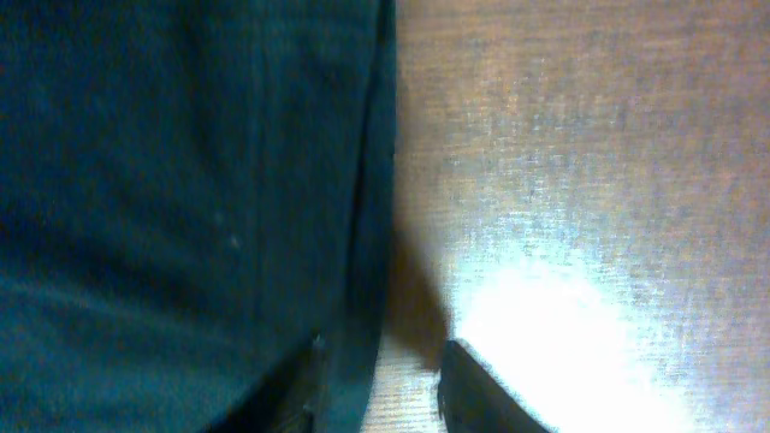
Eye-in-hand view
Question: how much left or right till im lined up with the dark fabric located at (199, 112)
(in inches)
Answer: left 1.6

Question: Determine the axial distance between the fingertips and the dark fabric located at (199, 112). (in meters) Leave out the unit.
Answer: 0.015

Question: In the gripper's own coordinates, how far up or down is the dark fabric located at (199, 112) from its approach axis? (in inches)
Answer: up 2.2

